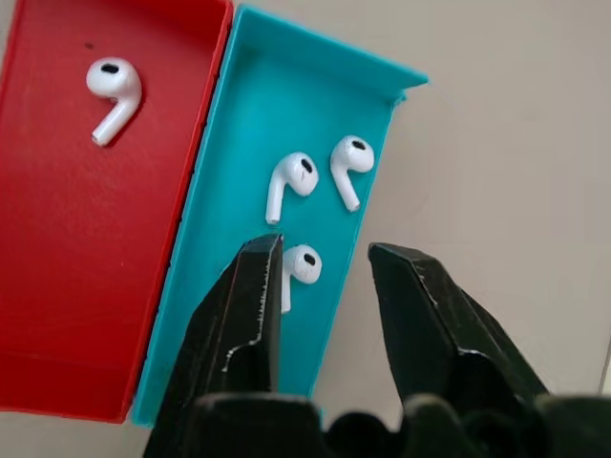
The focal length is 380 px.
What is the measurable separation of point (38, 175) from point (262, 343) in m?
0.135

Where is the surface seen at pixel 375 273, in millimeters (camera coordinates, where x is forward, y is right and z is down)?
(98, 19, 12)

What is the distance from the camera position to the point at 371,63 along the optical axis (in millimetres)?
148

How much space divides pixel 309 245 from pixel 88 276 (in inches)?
3.70

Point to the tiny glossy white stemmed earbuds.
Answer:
(305, 176)

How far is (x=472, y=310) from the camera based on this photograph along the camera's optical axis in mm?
67

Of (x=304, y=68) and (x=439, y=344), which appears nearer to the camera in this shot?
(x=439, y=344)

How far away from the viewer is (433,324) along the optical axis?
0.066 meters

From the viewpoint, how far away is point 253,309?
0.212ft

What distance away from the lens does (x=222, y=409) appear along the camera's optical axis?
0.156ft

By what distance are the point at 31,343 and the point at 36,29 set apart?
123mm

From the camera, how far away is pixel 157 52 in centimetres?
15.1

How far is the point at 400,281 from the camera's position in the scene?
0.261 ft

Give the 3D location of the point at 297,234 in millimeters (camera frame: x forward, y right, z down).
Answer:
(171, -1, 3)

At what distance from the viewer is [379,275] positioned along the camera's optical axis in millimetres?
93

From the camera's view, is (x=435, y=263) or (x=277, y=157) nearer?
(x=435, y=263)

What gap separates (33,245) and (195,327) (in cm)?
12.2
